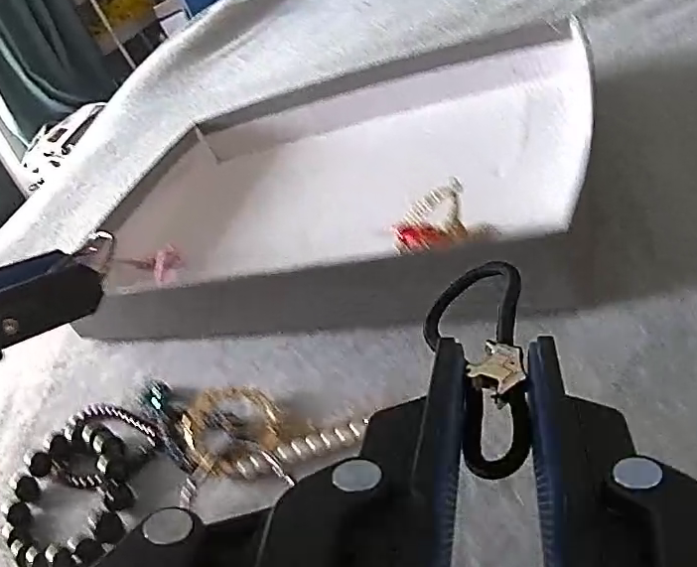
(1) The surface at column 489, row 496: more than 20 cm from the lens or not?
Solution: no
(2) Between the surface at column 585, row 383 and the small star charm located at column 493, row 362, which is at greater depth?
Solution: the surface at column 585, row 383
(3) What's the spatial distance between the small star charm located at column 493, row 362 and the surface at column 10, row 418 in centimeters?
Solution: 32.1 cm
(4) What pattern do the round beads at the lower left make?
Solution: Large black beads alternate with smaller silvery ones.
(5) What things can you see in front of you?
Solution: I can see an open box with a few pieces of jewellery in it, a pile of bracelets and other jewellery, a black loop with a gold-coloured charm, gripper jaws and a pale cloth.
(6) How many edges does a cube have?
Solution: A cube has twelve edges.
(7) The box located at column 340, row 271 is how far from the surface at column 489, row 496 in centimeters?
Solution: 9.6 cm
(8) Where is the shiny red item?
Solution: In the open box
